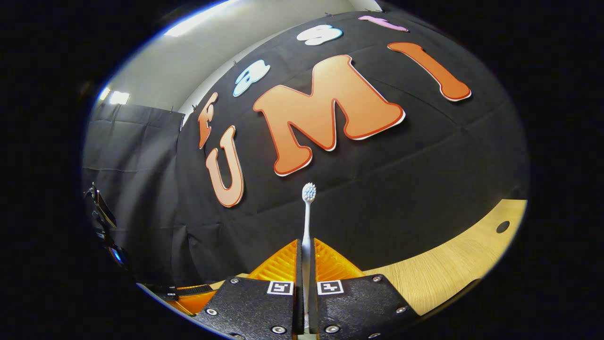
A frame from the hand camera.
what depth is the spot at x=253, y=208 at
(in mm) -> 458 mm
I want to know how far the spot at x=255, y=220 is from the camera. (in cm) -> 45.7 cm
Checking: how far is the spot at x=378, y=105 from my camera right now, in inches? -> 10.4 in
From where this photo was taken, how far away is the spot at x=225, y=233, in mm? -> 545 mm
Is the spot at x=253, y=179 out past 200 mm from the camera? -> yep
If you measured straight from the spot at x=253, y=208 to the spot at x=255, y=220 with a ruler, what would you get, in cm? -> 4.4 cm
